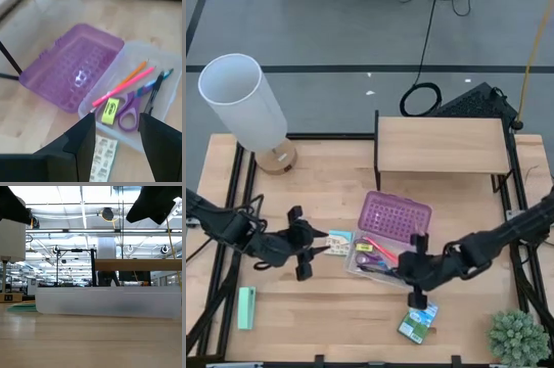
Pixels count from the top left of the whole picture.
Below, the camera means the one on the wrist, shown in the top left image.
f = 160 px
- Follow the gripper's pointing line: does it get within 2.5 cm of the orange pencil at x=134, y=73? True or false?
= False
- Distance the end effector must still advance to come level with the orange pencil at x=134, y=73? I need it in centimetres. Round it. Leave out the unit.
= 24
